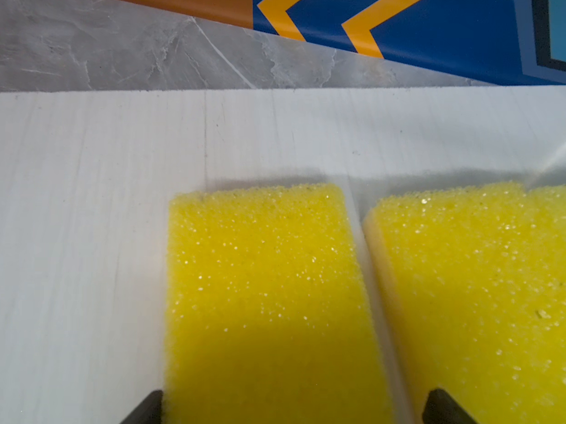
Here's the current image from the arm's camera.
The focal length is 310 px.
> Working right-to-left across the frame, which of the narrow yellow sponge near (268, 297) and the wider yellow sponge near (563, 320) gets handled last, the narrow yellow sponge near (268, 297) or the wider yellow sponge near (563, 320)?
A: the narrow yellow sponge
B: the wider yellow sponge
A
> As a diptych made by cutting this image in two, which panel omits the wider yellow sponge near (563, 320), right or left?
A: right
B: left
B
